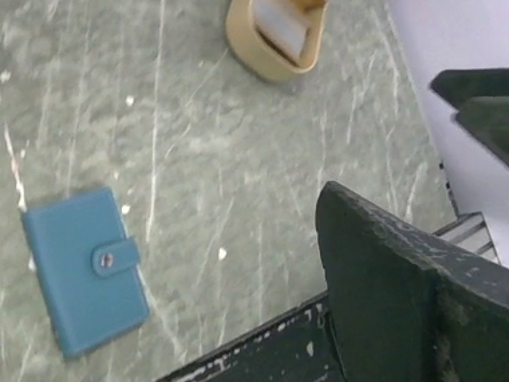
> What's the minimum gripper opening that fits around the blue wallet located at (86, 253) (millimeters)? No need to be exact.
77
